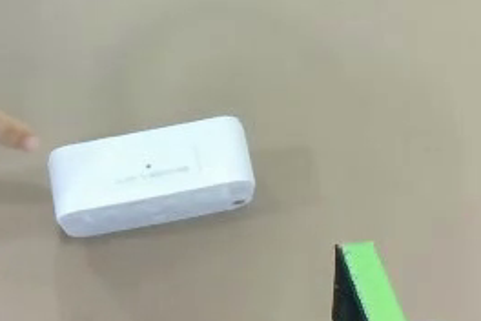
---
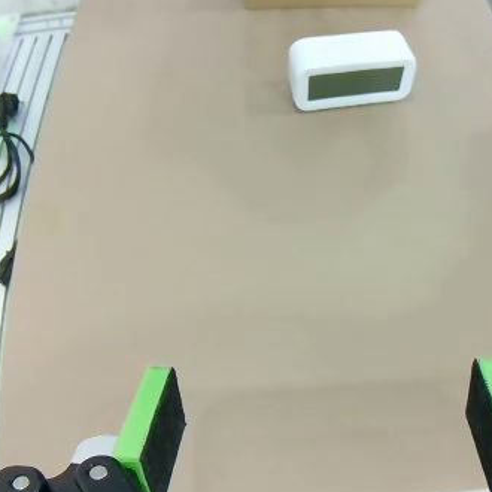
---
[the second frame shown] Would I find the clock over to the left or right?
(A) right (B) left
A
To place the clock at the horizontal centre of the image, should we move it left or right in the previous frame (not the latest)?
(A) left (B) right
B
